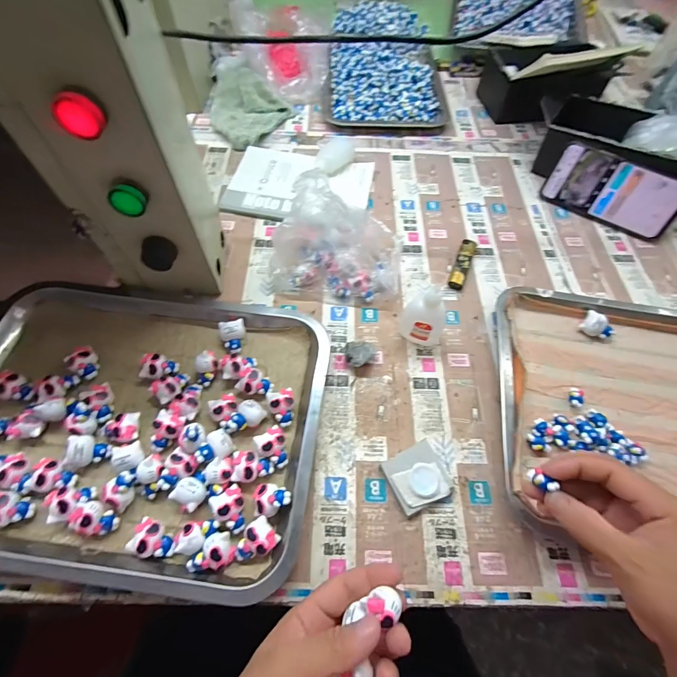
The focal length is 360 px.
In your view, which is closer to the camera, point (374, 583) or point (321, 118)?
point (374, 583)

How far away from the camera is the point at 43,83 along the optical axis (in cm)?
23.2

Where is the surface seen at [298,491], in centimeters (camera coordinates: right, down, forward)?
(-3.4, 12.9, 30.6)

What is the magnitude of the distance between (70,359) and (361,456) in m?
0.305

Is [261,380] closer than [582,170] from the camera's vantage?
Yes

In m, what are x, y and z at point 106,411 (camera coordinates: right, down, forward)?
(-0.223, 0.070, 0.347)

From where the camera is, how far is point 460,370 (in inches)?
15.47

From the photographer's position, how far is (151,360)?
1.187 feet

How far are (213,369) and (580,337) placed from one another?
15.99 inches

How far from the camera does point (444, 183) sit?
53.9 centimetres

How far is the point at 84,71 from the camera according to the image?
0.227 m

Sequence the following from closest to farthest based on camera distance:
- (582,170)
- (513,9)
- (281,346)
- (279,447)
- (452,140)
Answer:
1. (279,447)
2. (281,346)
3. (582,170)
4. (452,140)
5. (513,9)

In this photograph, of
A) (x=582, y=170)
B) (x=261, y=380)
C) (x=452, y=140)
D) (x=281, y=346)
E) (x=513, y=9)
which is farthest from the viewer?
(x=513, y=9)

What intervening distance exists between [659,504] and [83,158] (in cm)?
47.2

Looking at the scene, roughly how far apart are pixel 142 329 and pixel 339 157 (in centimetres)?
36.0

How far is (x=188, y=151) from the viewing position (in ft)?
1.080

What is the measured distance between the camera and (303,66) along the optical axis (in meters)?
0.629

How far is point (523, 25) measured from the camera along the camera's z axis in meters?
0.718

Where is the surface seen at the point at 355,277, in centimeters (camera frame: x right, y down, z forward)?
(2.0, -7.1, 42.4)

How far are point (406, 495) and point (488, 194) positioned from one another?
1.444 ft

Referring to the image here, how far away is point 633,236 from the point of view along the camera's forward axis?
49.7cm

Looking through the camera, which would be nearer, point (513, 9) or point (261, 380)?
point (261, 380)

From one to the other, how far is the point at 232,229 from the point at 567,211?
0.470 metres
